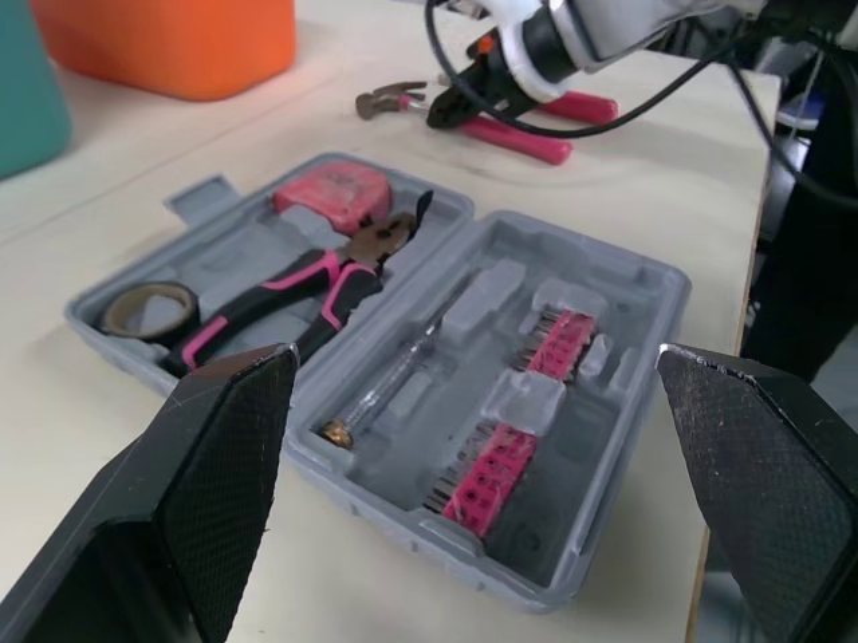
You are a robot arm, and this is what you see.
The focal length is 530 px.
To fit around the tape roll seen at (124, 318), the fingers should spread 4.4cm.
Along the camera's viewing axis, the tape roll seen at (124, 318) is 24.9cm out.
